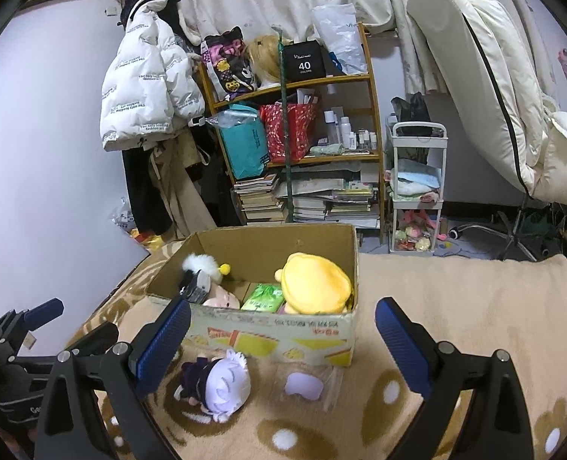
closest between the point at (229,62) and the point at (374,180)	point at (229,62)
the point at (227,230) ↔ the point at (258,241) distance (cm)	4.8
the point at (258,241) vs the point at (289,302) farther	point at (258,241)
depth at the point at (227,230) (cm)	33.7
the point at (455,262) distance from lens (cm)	32.4
